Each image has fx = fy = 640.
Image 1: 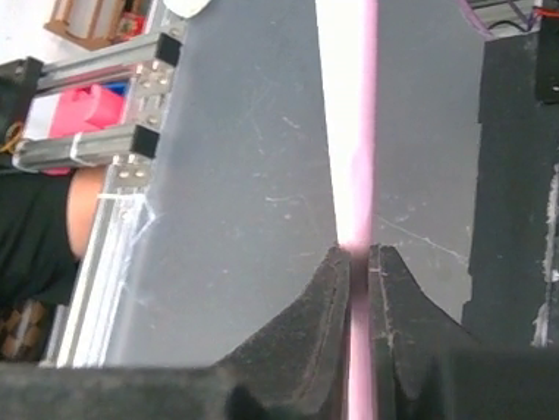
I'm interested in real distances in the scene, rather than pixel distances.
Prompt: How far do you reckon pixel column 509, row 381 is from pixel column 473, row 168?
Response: 41.2 cm

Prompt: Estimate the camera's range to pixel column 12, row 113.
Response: 88.0 cm

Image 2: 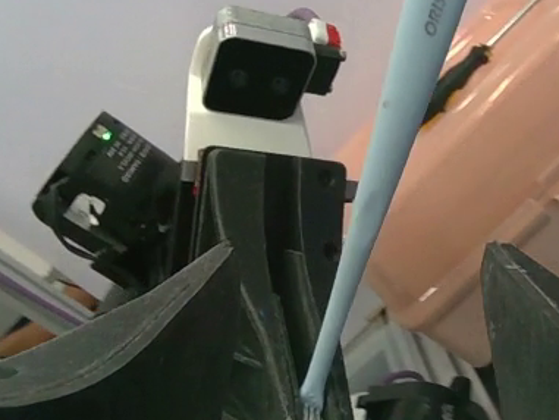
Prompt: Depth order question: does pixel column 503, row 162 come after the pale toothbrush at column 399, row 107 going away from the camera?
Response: Yes

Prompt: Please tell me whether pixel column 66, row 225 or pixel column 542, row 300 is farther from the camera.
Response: Pixel column 66, row 225

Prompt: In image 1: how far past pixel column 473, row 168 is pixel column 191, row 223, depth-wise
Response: 20.0 cm

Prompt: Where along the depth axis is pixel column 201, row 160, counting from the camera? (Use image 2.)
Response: 26.7 cm

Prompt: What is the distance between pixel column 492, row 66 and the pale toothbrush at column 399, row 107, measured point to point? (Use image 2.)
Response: 40.6 cm

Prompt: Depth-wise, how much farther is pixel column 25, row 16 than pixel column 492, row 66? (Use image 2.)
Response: 12.0 cm

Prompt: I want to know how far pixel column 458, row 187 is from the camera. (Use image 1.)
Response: 42.9 cm

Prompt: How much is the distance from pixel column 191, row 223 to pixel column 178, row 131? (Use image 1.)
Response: 11.3 cm

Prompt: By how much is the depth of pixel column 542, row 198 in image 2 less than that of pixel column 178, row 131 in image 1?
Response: 15.6 cm

